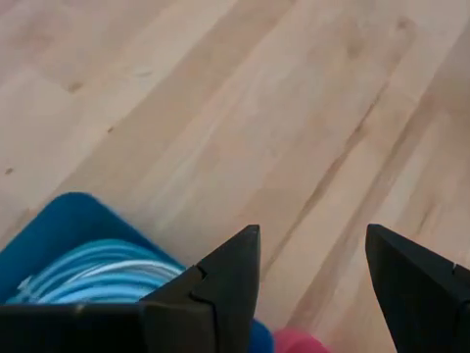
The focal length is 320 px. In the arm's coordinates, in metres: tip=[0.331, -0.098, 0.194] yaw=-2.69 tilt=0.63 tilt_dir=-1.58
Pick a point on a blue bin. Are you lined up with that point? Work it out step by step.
Blue bin: pixel (70, 221)
Where the gripper would land if lowered vertically: (228, 243)
Offset right in the picture ~ -0.122 m
Offset up in the picture ~ 0.015 m
Picture right, in the arm's axes = (cos(yaw), sin(yaw)) = (cos(-2.69), sin(-2.69)) = (-0.900, -0.436)
Picture up, in the arm's axes = (-sin(yaw), cos(yaw)) = (0.436, -0.900)
Move = offset right * picture right + offset up * picture up = -0.122 * (-0.900, -0.436) + 0.015 * (0.436, -0.900) = (0.116, 0.040) m
Target = tip + move = (0.331, -0.098) + (0.116, 0.040) = (0.447, -0.058) m
Length of the move = sqrt(0.116**2 + 0.040**2) = 0.123 m
Lined up (within 0.02 m)? 0.123 >= 0.02, so no
